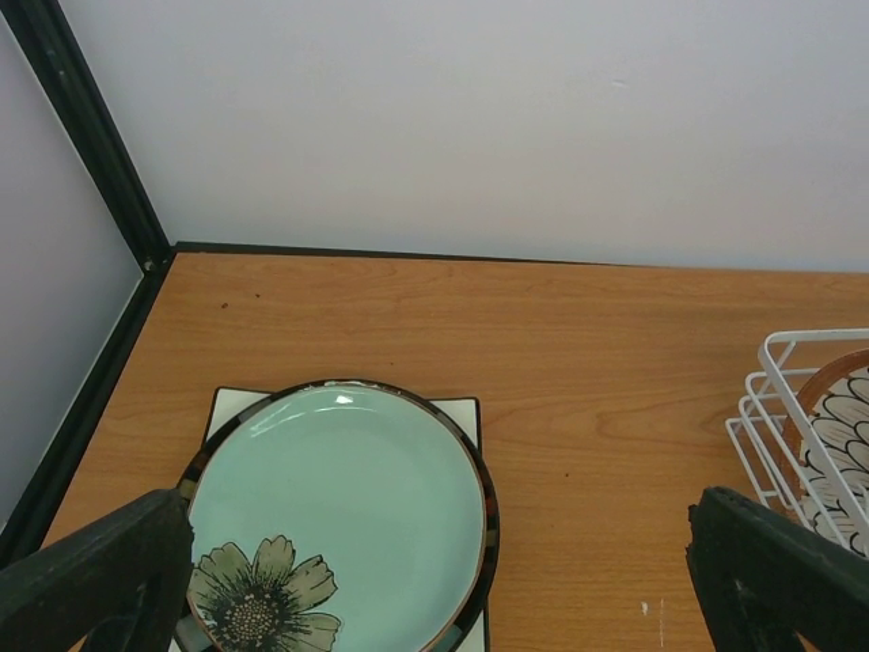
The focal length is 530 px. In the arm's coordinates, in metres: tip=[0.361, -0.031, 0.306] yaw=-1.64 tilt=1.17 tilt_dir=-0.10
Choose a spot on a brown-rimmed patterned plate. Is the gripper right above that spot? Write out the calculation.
Brown-rimmed patterned plate: pixel (842, 447)
Where the gripper would land: below the picture
Offset right in the picture ≈ 0.296 m
Offset up in the picture ≈ 0.149 m
Picture right, in the arm's axes = (cos(yaw), sin(yaw)) = (cos(-1.64), sin(-1.64)) = (-0.069, -0.998)
Picture up, in the arm's axes = (-sin(yaw), cos(yaw)) = (0.998, -0.069)
Move = offset right × picture right + offset up × picture up = 0.296 × (-0.069, -0.998) + 0.149 × (0.998, -0.069) = (0.128, -0.306) m
Goal = tip + move = (0.361, -0.031) + (0.128, -0.306) = (0.489, -0.337) m
Length of the move = √(0.128² + (-0.306)²) = 0.332 m
Lined up (within 0.02 m)? 0.332 ≥ 0.02, so no
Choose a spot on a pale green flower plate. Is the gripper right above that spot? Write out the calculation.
Pale green flower plate: pixel (340, 503)
Where the gripper would land: below the picture
Offset right in the picture ≈ -0.054 m
Offset up in the picture ≈ 0.123 m
Picture right, in the arm's axes = (cos(yaw), sin(yaw)) = (cos(-1.64), sin(-1.64)) = (-0.069, -0.998)
Picture up, in the arm's axes = (-sin(yaw), cos(yaw)) = (0.998, -0.069)
Move = offset right × picture right + offset up × picture up = -0.054 × (-0.069, -0.998) + 0.123 × (0.998, -0.069) = (0.126, 0.045) m
Goal = tip + move = (0.361, -0.031) + (0.126, 0.045) = (0.487, 0.014) m
Length of the move = √(0.126² + 0.045²) = 0.134 m
Lined up (within 0.02 m)? 0.134 ≥ 0.02, so no
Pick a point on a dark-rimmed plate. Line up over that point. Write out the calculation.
Dark-rimmed plate: pixel (486, 544)
Where the gripper would land: below the picture
Offset right in the picture ≈ 0.046 m
Offset up in the picture ≈ 0.090 m
Picture right, in the arm's axes = (cos(yaw), sin(yaw)) = (cos(-1.64), sin(-1.64)) = (-0.069, -0.998)
Picture up, in the arm's axes = (-sin(yaw), cos(yaw)) = (0.998, -0.069)
Move = offset right × picture right + offset up × picture up = 0.046 × (-0.069, -0.998) + 0.090 × (0.998, -0.069) = (0.087, -0.052) m
Goal = tip + move = (0.361, -0.031) + (0.087, -0.052) = (0.448, -0.083) m
Length of the move = √(0.087² + (-0.052)²) = 0.101 m
Lined up to begin with (within 0.02 m)? 0.101 ≥ 0.02, so no
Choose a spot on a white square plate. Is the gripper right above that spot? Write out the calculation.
White square plate: pixel (460, 412)
Where the gripper would land: below the picture
Offset right in the picture ≈ 0.033 m
Offset up in the picture ≈ 0.198 m
Picture right, in the arm's axes = (cos(yaw), sin(yaw)) = (cos(-1.64), sin(-1.64)) = (-0.069, -0.998)
Picture up, in the arm's axes = (-sin(yaw), cos(yaw)) = (0.998, -0.069)
Move = offset right × picture right + offset up × picture up = 0.033 × (-0.069, -0.998) + 0.198 × (0.998, -0.069) = (0.195, -0.047) m
Goal = tip + move = (0.361, -0.031) + (0.195, -0.047) = (0.556, -0.078) m
Length of the move = √(0.195² + (-0.047)²) = 0.201 m
Lined up (within 0.02 m)? 0.201 ≥ 0.02, so no
